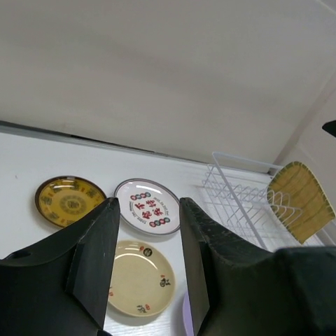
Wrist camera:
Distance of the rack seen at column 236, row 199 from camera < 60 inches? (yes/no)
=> Yes
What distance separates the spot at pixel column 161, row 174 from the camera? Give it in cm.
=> Somewhere near 78.4 centimeters.
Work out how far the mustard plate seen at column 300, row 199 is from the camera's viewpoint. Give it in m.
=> That's 0.765 meters.
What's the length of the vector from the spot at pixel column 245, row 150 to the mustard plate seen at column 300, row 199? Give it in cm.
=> Just about 29.8 centimeters.
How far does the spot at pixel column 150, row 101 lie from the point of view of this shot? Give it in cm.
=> That's 77.1 centimeters.
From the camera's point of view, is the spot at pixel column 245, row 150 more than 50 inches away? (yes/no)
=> No
